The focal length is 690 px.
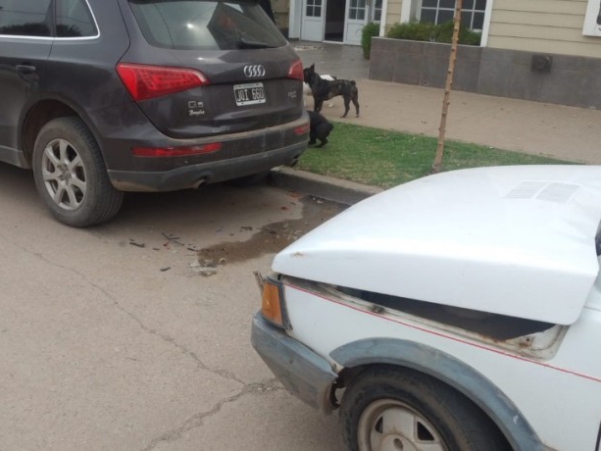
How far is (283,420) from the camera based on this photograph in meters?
3.15

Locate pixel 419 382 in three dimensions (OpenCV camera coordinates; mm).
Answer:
(396, 526, 2309)

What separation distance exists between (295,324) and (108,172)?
270cm

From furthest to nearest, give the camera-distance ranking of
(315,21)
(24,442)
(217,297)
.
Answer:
(315,21), (217,297), (24,442)

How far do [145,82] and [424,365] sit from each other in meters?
3.11

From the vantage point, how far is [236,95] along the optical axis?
5.03 meters

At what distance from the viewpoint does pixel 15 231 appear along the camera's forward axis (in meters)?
5.21

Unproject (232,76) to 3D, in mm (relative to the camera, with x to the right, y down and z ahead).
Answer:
(-492, -1078, 4966)

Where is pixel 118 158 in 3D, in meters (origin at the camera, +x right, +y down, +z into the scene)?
(-1.29, -0.47, 4.80)

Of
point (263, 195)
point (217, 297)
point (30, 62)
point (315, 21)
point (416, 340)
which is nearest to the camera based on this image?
point (416, 340)

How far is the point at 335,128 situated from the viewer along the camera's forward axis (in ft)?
27.7

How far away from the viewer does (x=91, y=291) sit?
429cm

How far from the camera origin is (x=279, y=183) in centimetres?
666

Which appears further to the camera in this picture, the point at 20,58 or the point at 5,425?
the point at 20,58

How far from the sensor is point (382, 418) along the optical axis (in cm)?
248

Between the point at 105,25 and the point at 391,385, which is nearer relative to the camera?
the point at 391,385

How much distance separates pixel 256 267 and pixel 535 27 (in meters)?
7.99

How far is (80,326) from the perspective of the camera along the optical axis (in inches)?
152

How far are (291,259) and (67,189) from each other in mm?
3119

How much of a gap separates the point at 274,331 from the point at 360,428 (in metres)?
0.52

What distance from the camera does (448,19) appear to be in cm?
1280

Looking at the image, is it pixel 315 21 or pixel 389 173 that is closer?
pixel 389 173

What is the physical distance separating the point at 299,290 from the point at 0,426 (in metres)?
1.52
